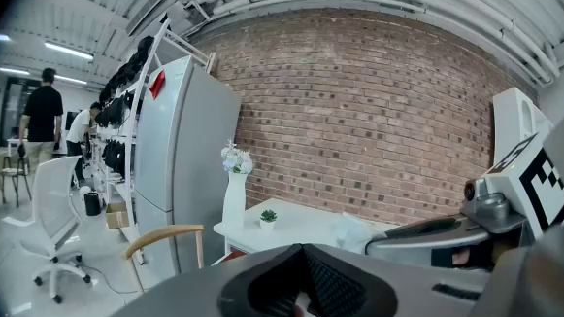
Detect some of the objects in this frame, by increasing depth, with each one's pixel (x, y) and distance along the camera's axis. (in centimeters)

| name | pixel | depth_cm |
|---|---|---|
| clear plastic bag | [352, 233] | 12.3 |
| white flower vase | [234, 206] | 55.4 |
| small green potted plant | [268, 218] | 60.8 |
| white refrigerator | [180, 177] | 70.0 |

